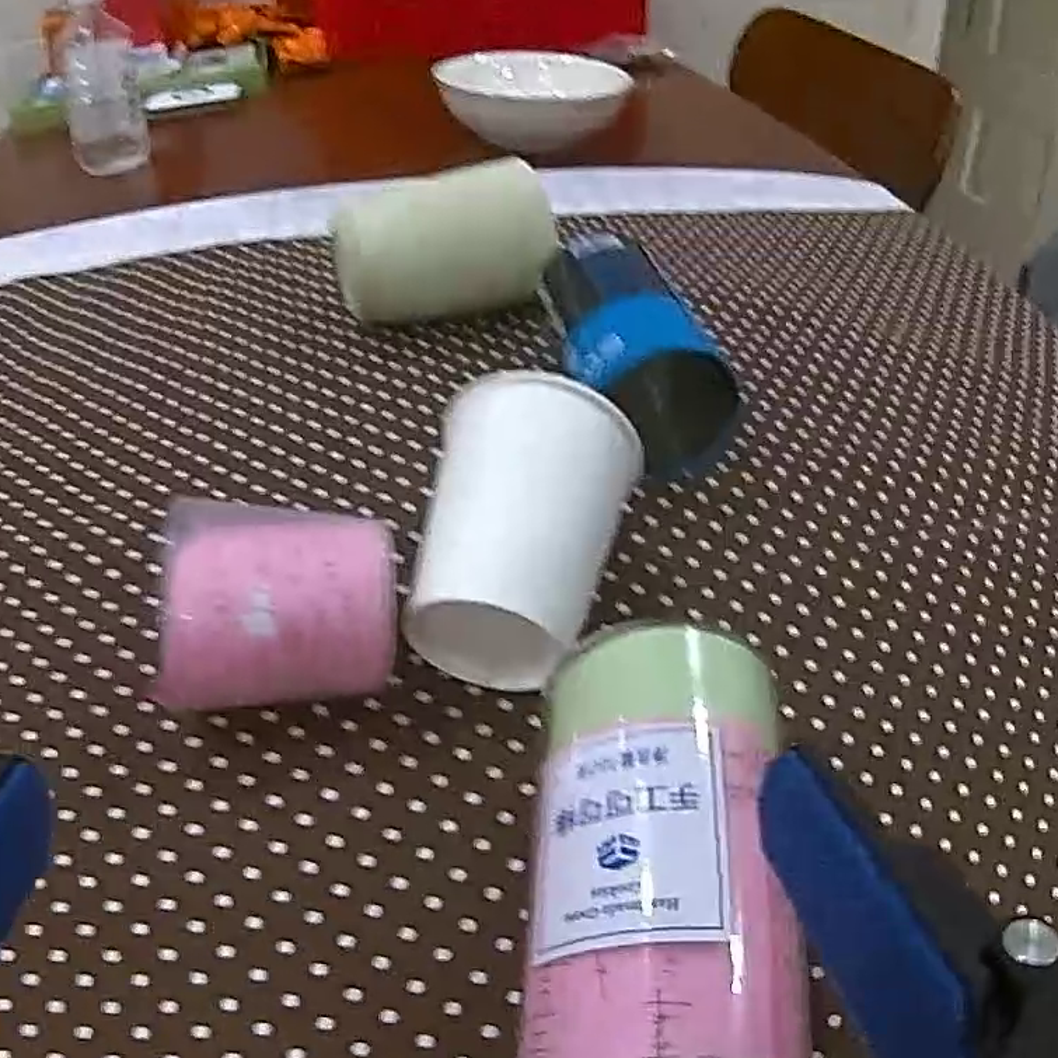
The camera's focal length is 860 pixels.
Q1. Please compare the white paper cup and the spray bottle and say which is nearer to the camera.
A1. white paper cup

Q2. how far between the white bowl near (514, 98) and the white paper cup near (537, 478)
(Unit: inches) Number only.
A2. 18.4

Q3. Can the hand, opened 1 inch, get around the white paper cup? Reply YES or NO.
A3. NO

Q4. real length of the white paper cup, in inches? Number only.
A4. 4.2

